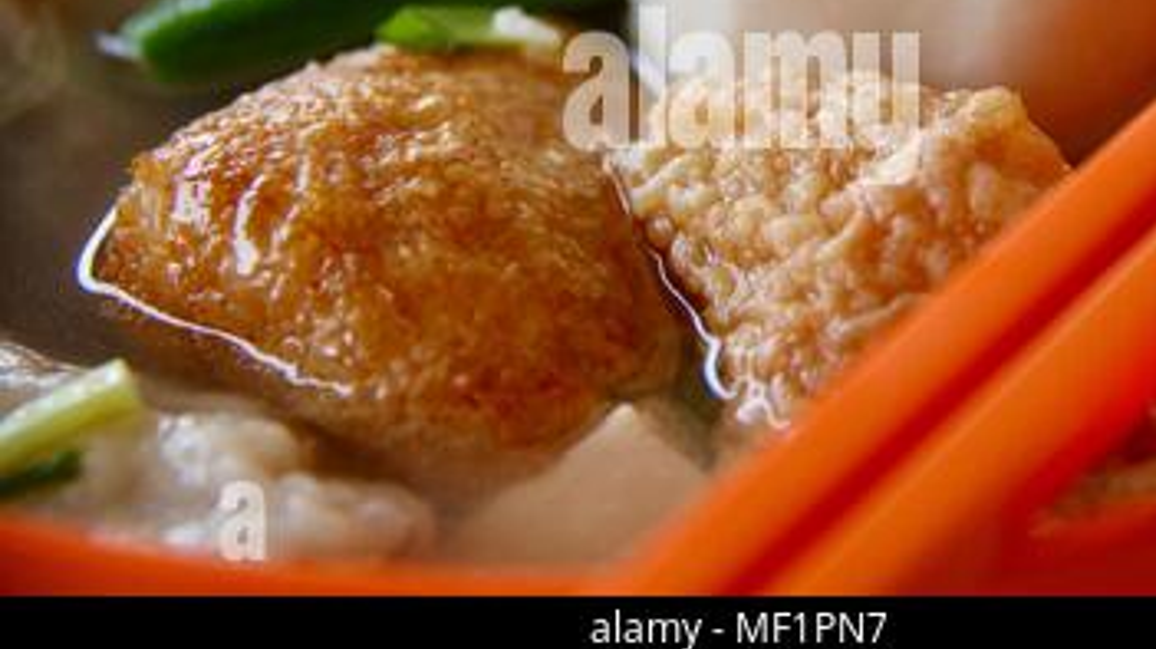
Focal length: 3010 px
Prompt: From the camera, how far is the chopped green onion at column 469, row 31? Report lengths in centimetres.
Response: about 23 centimetres

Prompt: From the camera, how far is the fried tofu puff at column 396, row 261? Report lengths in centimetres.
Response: about 20 centimetres

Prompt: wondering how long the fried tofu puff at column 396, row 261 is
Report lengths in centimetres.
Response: about 4 centimetres

